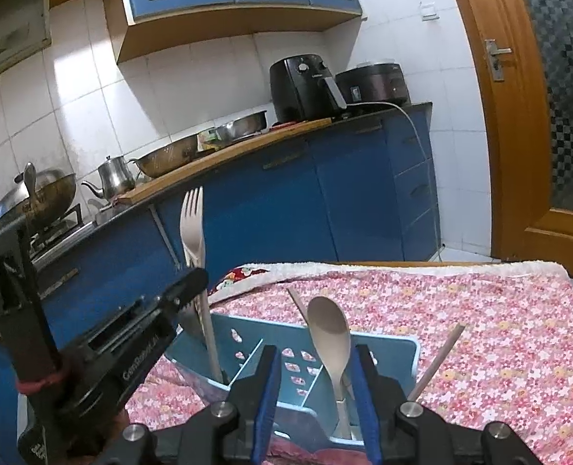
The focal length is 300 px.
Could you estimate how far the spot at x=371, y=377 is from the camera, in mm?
Maybe 92mm.

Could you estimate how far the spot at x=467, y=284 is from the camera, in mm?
Maybe 330mm.

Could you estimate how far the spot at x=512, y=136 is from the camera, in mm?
Maybe 924mm.

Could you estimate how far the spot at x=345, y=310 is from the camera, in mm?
Maybe 370mm.

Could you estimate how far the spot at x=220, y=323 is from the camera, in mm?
Maybe 254mm.

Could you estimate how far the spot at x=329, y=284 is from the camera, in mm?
Maybe 431mm.

